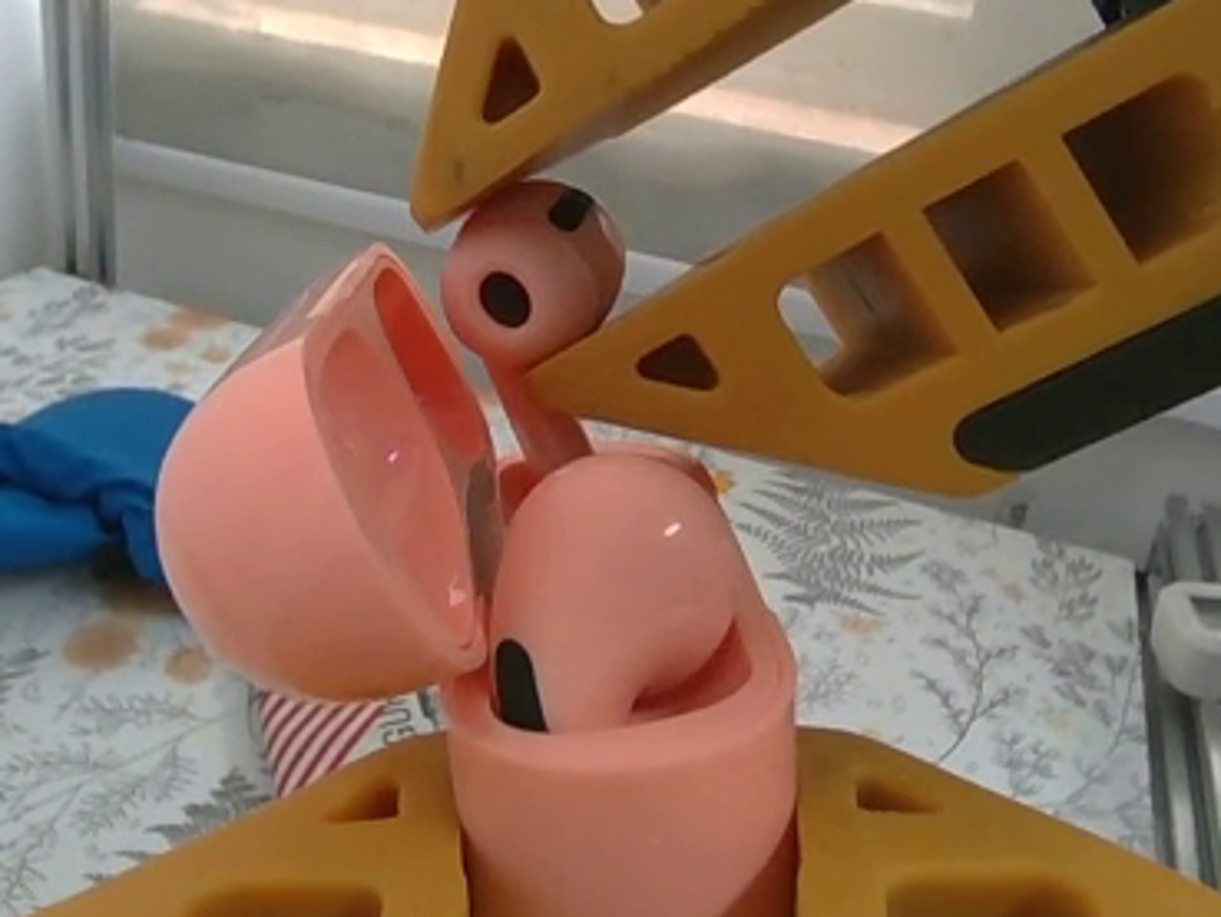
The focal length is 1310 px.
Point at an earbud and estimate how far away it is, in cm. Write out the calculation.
Position in the image: (627, 571)
Edge pixels: (494, 592), (742, 592)
Size in the image = 742 - 494 = 248 px
Physical size ≈ 1.5 cm
Distance = focal length * physical size / size in the image = 1310 * 1.5 / 248 = 7.9 cm
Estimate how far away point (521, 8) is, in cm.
9.9
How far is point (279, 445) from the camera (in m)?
0.072
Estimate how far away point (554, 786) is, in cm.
6.9
